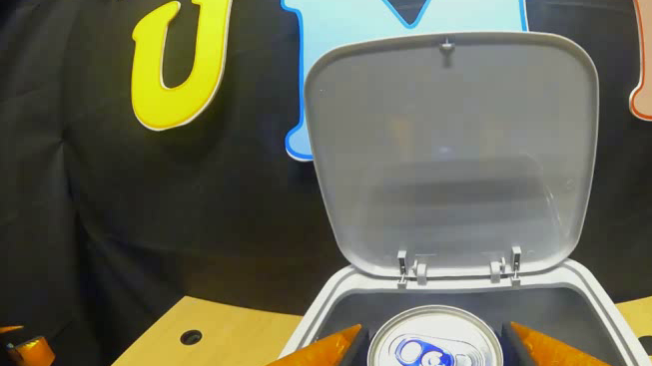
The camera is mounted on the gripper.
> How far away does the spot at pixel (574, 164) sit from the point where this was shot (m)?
0.156
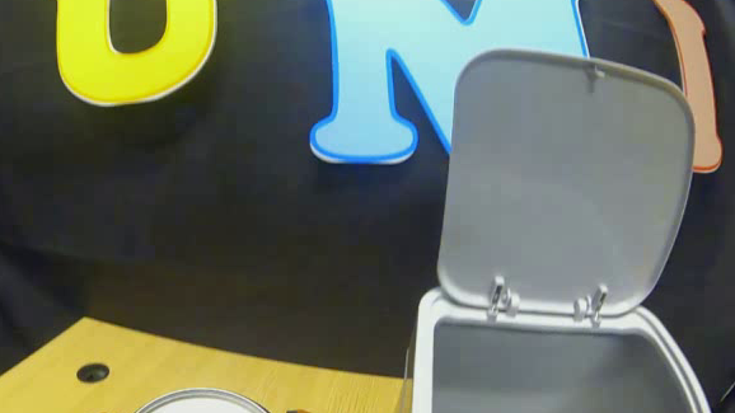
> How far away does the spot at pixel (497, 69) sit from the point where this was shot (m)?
0.226
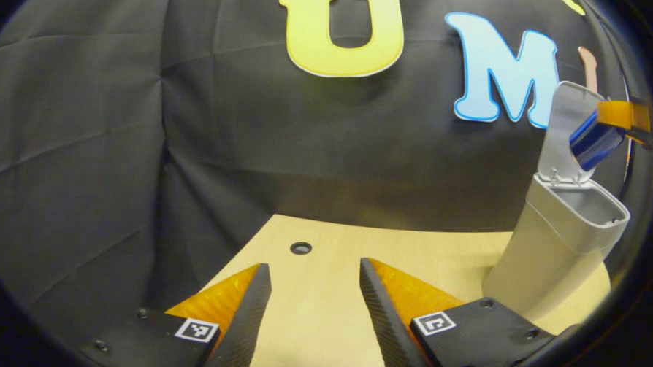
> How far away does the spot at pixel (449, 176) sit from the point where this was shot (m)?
0.579
